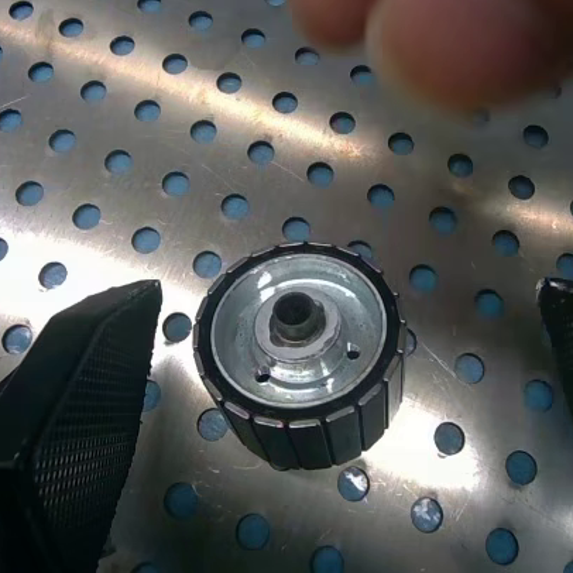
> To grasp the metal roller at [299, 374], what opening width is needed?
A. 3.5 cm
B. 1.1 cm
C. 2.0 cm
A
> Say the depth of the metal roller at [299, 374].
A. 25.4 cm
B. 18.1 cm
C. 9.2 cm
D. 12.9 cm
C
